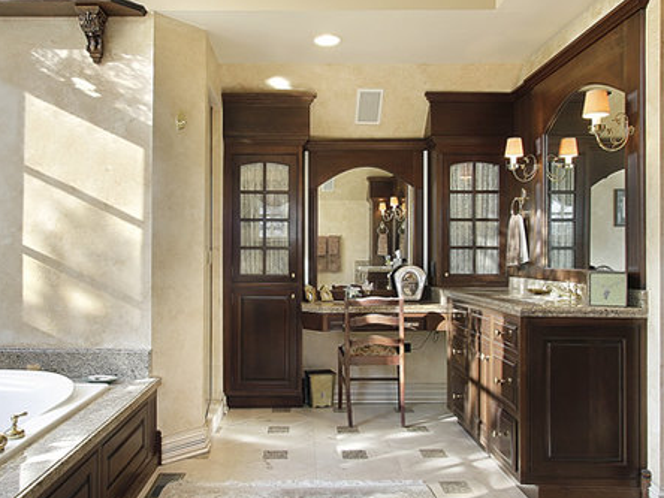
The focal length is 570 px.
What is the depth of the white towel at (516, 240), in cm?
409.0
